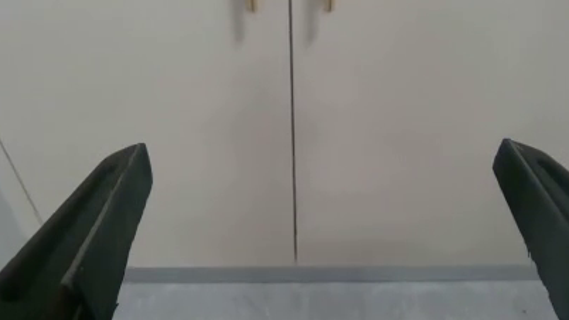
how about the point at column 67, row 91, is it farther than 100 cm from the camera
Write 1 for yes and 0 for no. 0
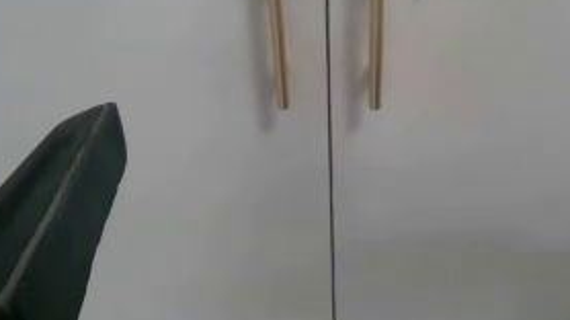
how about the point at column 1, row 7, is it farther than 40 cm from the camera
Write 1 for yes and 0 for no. 1
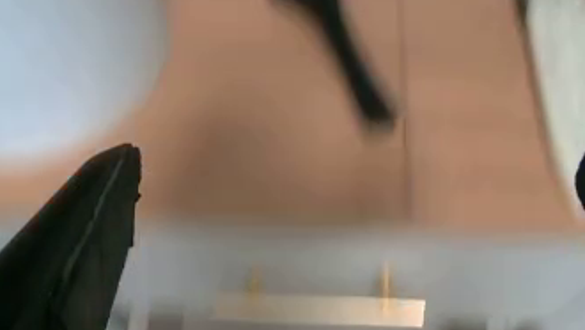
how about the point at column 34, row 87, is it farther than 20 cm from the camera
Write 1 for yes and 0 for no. 1
